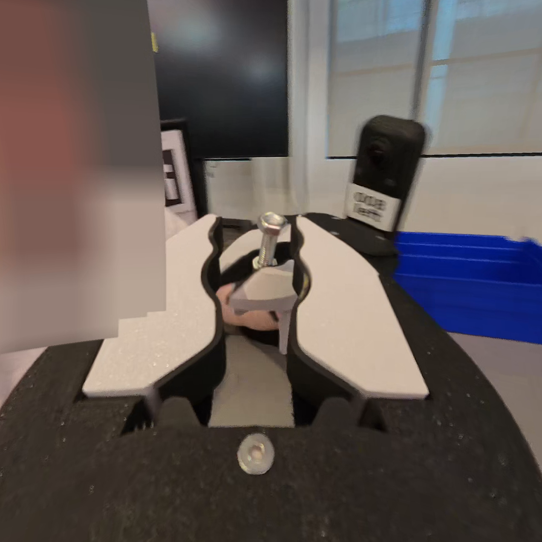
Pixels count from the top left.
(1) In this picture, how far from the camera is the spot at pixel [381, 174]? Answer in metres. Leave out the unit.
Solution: 0.22
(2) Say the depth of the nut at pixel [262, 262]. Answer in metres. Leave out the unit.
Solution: 0.16
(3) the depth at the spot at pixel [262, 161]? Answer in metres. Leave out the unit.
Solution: 2.73
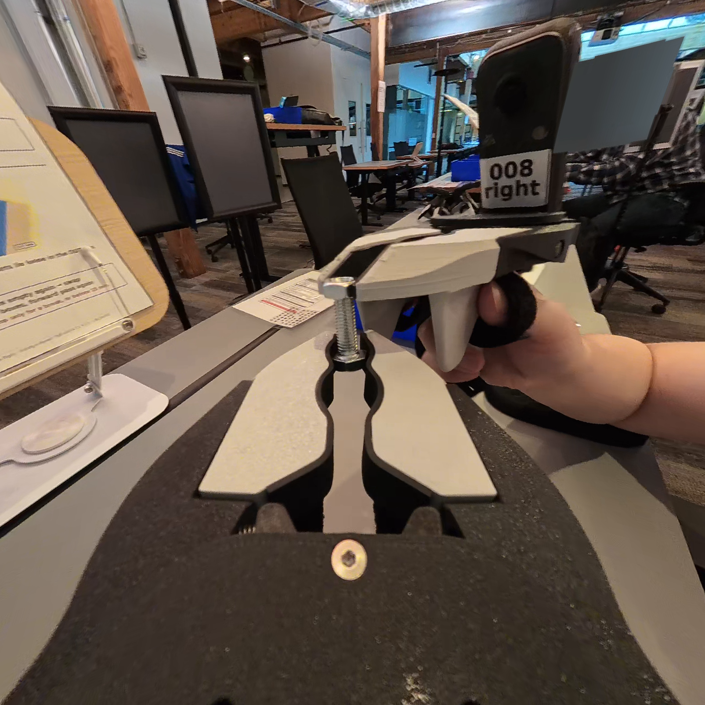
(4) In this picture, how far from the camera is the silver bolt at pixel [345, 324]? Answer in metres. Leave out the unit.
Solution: 0.11
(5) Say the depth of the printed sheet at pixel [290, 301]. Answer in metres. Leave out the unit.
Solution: 0.71
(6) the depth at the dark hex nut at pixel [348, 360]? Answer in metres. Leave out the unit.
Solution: 0.11
